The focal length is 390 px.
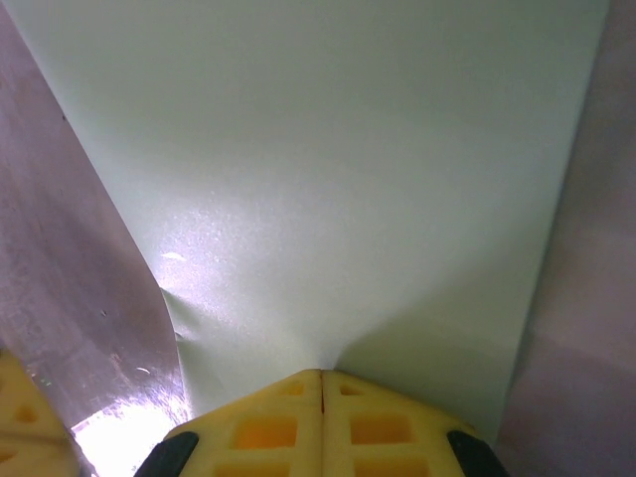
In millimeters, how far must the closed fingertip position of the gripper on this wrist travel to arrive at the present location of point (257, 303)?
26

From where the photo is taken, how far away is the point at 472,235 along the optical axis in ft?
0.199

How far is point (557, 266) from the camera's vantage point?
55 mm

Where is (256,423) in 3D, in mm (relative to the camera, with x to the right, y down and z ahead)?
(-11, 33, 71)

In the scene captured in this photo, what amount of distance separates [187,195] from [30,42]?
0.092m

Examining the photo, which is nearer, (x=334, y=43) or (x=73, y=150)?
(x=334, y=43)

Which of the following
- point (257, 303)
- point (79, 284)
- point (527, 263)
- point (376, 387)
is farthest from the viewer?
point (79, 284)

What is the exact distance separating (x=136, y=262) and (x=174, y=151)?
0.174 feet

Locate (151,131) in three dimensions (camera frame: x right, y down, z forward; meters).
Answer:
(-0.045, -0.030, 0.106)

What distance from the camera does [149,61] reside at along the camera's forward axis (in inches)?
3.82

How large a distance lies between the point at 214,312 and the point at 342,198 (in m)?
0.061

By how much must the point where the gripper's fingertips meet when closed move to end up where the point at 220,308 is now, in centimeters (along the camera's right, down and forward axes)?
(-2.9, -1.6, 1.9)

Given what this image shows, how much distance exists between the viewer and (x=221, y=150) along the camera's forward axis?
0.297 feet

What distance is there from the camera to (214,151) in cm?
9.2

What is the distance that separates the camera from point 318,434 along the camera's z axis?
0.063 metres

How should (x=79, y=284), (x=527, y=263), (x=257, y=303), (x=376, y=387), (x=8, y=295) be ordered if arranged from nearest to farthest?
(x=527, y=263) → (x=376, y=387) → (x=257, y=303) → (x=79, y=284) → (x=8, y=295)

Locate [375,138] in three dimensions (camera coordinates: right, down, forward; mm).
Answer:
(10, -18, 66)

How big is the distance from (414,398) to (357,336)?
17 mm

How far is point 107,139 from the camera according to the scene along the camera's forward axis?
122mm

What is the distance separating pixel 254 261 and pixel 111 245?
0.079m

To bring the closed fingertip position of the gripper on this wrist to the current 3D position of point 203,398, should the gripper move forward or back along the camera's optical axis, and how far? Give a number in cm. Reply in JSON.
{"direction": "forward", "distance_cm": 4.4}

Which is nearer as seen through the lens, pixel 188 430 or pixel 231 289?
pixel 188 430

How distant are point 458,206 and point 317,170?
28 mm

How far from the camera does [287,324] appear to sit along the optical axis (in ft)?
0.313

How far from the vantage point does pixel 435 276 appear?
67 millimetres

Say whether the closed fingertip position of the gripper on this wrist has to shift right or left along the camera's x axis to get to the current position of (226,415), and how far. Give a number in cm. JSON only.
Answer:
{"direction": "left", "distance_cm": 1.7}
